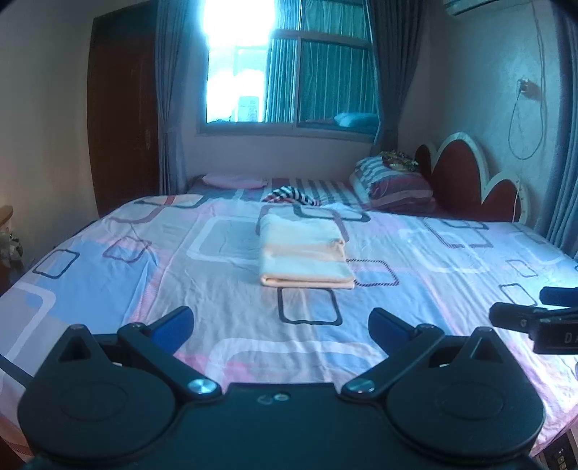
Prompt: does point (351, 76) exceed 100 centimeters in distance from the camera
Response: yes

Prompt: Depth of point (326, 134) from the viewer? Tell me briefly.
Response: The image puts point (326, 134) at a depth of 213 centimeters.

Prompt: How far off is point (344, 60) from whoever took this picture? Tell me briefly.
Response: The range from the camera to point (344, 60) is 192 centimeters.

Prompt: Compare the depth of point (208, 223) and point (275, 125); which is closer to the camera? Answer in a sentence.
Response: Comparing point (208, 223) and point (275, 125), the smaller distance from the camera belongs to point (208, 223).

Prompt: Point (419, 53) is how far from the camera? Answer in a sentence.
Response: From the viewpoint of this photo, point (419, 53) is 176 centimeters away.

